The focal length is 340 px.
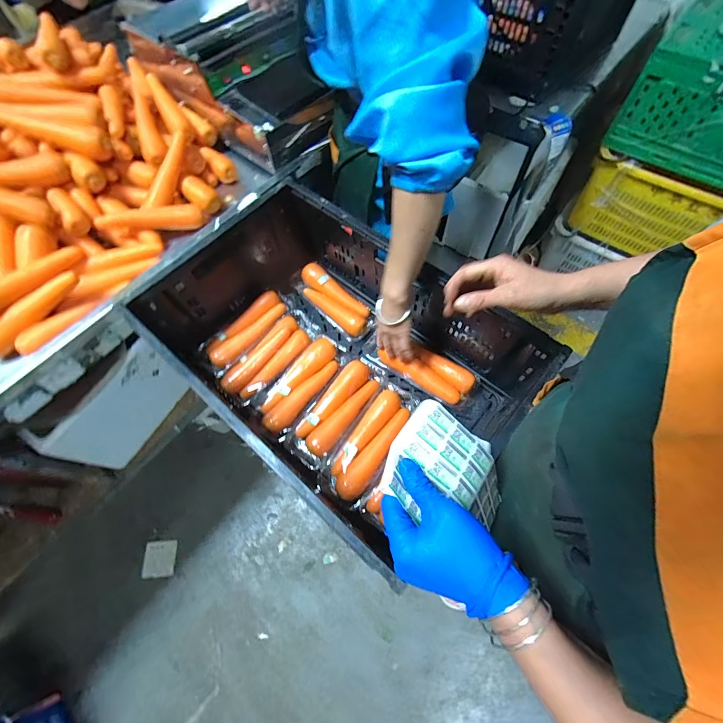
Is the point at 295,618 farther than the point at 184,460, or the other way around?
the point at 184,460

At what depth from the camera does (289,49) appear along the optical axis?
0.733m

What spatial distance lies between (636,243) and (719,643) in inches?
54.59

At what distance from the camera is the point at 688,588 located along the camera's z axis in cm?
14.3

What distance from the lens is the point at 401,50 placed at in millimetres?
355

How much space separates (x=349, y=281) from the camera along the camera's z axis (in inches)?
31.05

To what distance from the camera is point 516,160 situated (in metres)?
1.341

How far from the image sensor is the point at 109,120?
2.167 ft

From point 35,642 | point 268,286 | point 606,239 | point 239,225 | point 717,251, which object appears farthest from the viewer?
point 606,239

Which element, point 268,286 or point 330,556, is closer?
point 268,286

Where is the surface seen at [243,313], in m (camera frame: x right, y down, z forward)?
(-0.266, -0.108, 0.762)

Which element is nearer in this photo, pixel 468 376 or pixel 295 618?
pixel 468 376

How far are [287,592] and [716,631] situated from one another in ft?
3.803

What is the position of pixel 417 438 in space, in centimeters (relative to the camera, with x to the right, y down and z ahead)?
(5.1, 7.0, 30.7)

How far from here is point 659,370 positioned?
7.16 inches

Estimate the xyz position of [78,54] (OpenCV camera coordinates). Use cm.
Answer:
(-57.8, -62.7, 69.1)

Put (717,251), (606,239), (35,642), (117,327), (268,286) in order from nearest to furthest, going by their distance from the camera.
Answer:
(717,251), (117,327), (268,286), (35,642), (606,239)

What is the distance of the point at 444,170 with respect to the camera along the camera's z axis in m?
0.402

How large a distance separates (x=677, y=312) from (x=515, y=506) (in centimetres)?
23.5

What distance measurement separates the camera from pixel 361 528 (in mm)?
561

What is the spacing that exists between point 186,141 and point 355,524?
80.4 cm

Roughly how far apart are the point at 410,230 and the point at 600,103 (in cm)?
121.5

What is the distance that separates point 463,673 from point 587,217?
4.895ft
